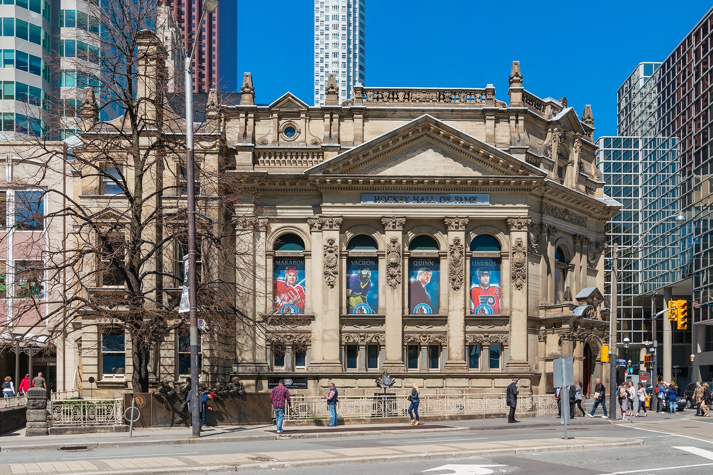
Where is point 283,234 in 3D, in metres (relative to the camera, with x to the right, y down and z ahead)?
(-4.20, -0.19, 49.88)

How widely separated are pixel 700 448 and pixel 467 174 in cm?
2627

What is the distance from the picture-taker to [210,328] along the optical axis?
3491 cm

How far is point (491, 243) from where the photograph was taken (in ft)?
163

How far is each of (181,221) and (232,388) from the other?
23.0 feet

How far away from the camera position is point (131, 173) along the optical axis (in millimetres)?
49000

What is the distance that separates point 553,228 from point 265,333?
61.8ft

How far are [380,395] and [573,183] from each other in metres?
21.9

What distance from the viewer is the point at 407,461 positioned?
20578 millimetres

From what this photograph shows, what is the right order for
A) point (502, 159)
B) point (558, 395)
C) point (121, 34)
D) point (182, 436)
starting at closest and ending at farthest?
point (182, 436)
point (121, 34)
point (558, 395)
point (502, 159)

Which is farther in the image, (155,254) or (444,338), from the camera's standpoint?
(444,338)

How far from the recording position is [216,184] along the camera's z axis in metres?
40.7

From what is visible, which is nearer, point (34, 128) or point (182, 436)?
point (182, 436)

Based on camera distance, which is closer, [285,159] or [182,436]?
[182,436]

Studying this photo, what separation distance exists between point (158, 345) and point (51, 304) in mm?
7552

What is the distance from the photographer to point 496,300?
49000 millimetres

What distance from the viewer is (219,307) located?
34125 mm

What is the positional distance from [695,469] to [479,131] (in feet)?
110

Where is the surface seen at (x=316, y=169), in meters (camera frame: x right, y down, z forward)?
(-2.19, -3.70, 47.75)

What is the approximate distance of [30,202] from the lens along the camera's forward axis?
31188 millimetres

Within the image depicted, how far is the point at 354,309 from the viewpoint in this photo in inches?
1921

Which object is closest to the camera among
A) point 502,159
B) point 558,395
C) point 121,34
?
point 121,34

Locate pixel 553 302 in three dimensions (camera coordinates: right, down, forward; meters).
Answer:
(11.73, 3.87, 51.97)
